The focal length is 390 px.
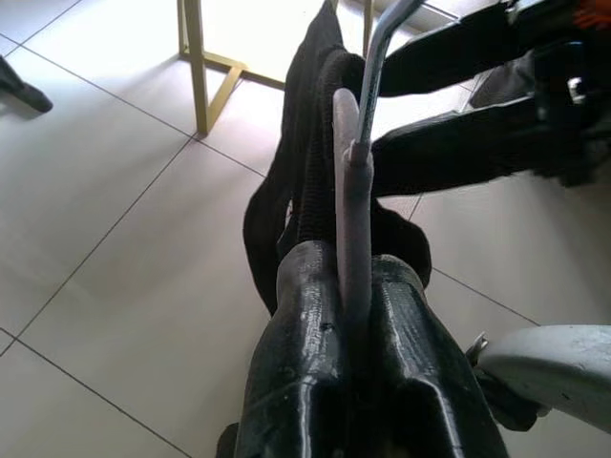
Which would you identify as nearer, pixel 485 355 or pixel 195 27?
pixel 485 355

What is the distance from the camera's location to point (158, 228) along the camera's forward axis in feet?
2.72

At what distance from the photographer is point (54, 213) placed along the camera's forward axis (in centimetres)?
83.2

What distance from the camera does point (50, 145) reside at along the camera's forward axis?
0.88 meters

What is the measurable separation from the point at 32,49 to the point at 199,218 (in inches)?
25.55

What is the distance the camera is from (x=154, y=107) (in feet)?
3.05

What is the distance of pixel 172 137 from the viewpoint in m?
0.90

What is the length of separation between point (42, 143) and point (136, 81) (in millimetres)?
261

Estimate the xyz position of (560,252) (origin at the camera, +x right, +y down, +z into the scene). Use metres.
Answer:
(0.583, 0.055, 0.882)

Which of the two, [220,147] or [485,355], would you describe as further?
[220,147]

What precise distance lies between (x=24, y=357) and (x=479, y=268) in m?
0.93

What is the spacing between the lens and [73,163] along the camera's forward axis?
870 millimetres

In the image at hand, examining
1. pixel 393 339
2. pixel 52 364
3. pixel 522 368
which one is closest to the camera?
pixel 393 339

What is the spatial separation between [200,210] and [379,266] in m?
0.81

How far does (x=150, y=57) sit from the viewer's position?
98.6 cm

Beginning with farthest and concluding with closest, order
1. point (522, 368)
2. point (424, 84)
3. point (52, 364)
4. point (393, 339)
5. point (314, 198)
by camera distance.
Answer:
point (52, 364), point (522, 368), point (424, 84), point (314, 198), point (393, 339)

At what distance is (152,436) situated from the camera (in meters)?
0.66

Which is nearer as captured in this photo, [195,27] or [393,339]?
[393,339]

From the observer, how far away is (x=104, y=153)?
882mm

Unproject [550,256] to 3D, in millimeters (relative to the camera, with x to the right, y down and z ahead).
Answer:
(556, 64, 878)

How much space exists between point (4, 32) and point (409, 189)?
4.189 feet

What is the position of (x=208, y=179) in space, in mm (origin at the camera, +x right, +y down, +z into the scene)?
(-225, -110, 872)

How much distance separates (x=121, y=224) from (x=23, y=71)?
0.50 meters
